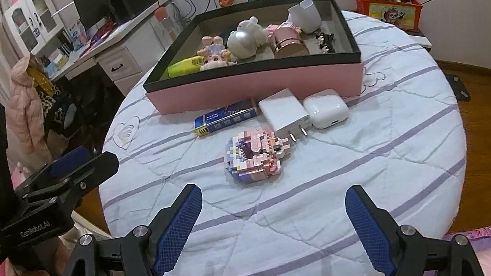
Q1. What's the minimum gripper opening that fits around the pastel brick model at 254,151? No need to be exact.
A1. 0.06 m

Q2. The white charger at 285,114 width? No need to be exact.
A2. 0.04 m

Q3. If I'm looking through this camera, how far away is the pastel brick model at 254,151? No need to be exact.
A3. 0.19 m

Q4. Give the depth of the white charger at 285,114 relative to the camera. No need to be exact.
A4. 0.22 m

